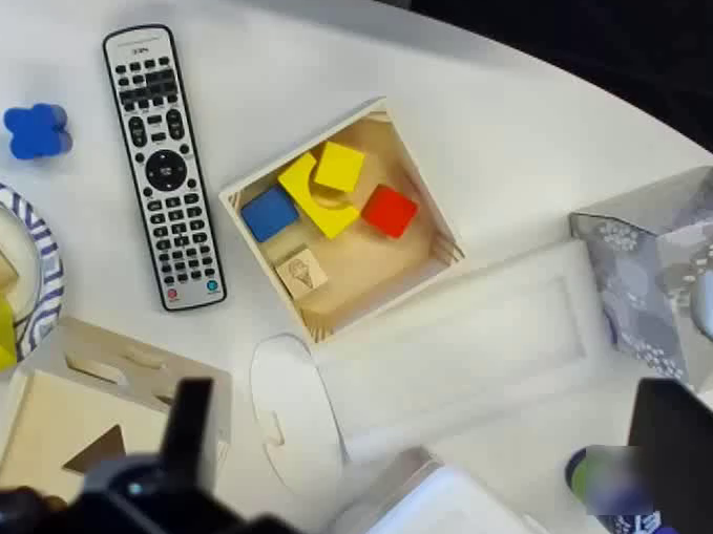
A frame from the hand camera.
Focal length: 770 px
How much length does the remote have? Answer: Best guess, 20.5 centimeters.
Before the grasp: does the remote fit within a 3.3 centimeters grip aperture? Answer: No
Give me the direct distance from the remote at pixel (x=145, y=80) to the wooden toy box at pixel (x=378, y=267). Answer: I get 22.4 centimeters.
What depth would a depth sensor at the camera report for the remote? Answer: I'd say 54.7 centimeters.
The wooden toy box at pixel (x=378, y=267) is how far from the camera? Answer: 60.7 centimeters or so.
